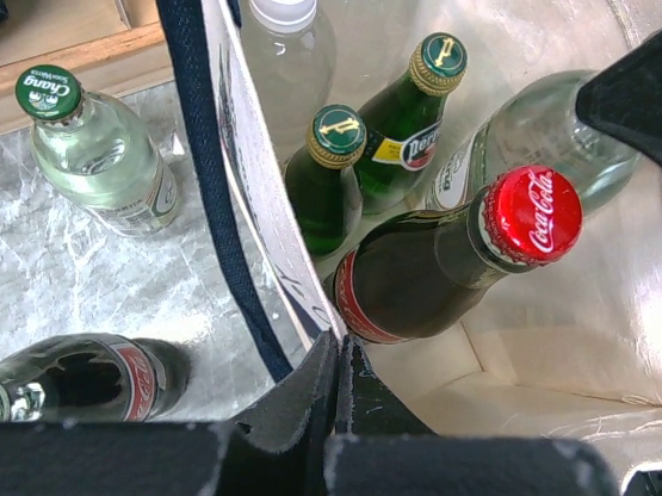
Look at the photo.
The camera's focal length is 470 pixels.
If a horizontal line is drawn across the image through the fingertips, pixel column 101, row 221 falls above it.
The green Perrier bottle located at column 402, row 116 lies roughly 17.7 centimetres from the fingertips.
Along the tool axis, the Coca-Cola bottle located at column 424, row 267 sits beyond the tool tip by 3.4 centimetres.
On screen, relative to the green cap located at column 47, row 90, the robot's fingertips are lower.
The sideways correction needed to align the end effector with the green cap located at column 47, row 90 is 13.9 centimetres left.
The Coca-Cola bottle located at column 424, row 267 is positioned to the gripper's right.
